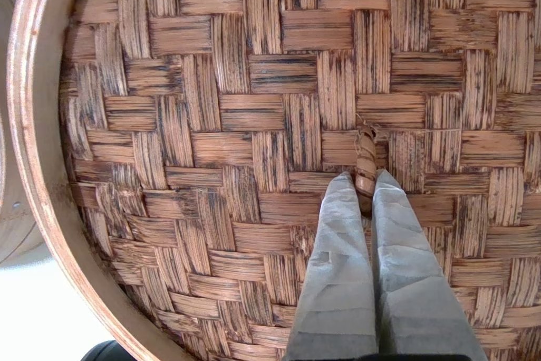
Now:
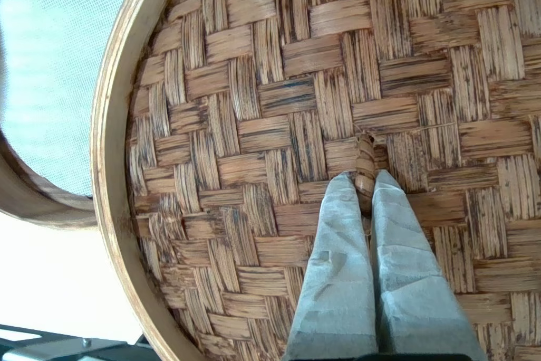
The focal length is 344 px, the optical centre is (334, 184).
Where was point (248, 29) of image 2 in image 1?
out of view
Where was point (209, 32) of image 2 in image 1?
out of view
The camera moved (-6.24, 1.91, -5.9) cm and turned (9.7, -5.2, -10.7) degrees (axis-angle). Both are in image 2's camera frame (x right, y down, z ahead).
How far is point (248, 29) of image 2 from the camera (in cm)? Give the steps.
Match in image 1: out of view, so can't triangulate
Depth ≈ 16.5 cm
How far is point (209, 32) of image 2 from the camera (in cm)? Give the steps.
Match in image 1: out of view, so can't triangulate
Depth ≈ 17.2 cm
